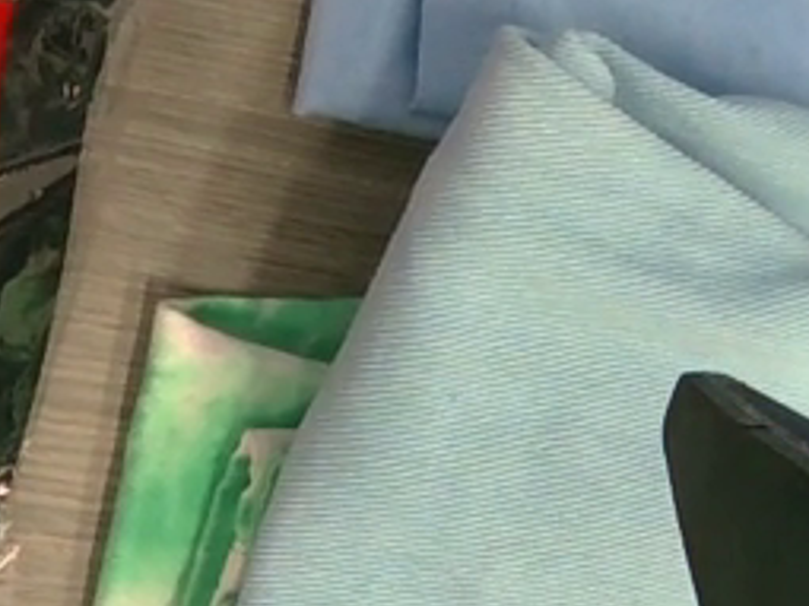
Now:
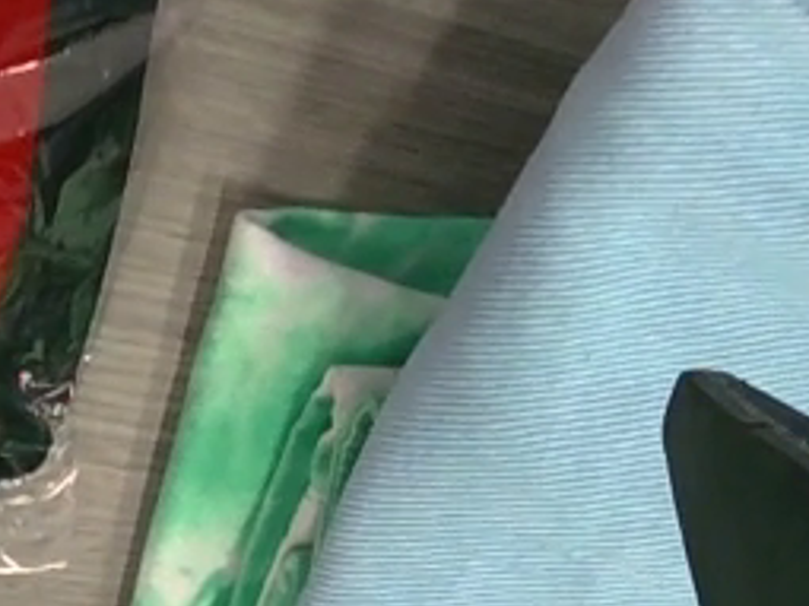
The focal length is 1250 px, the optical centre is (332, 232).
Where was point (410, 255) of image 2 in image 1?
[313, 332]
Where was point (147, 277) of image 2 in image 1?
[84, 364]
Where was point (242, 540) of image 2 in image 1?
[179, 593]
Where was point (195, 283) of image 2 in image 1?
[126, 368]
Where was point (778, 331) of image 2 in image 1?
[611, 366]
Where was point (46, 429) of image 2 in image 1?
out of view
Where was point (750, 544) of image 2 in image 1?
on the gripper
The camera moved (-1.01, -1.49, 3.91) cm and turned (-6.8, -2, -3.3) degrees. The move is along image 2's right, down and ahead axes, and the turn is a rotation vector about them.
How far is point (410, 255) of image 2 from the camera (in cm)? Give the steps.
In image 1: (313, 332)
Lens distortion: small
Without the rotation = (313, 332) rotated by (6.8, 2, 3.3) degrees = (355, 183)
Parallax in y = 183 - 255 = -72 px
Pixels from centre = 183 - 232 = -49 px
Depth = (focal length * move down - pixels from centre * move ahead) / parallax = (1250 * (-1.49) - (-49) * 3.91) / (-72) = (-1862.5 - (-191.59)) / (-72) = -1670.91 / (-72) = 23.2 cm
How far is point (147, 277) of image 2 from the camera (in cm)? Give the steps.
In image 1: (84, 364)
Lens distortion: small
Without the rotation = (84, 364) rotated by (6.8, 2, 3.3) degrees = (127, 202)
Parallax in y = 202 - 277 = -75 px
Pixels from centre = 202 - 232 = -30 px
Depth = (focal length * move down - pixels from centre * move ahead) / parallax = (1250 * (-1.49) - (-30) * 3.91) / (-75) = (-1862.5 - (-117.3)) / (-75) = -1745.2 / (-75) = 23.3 cm
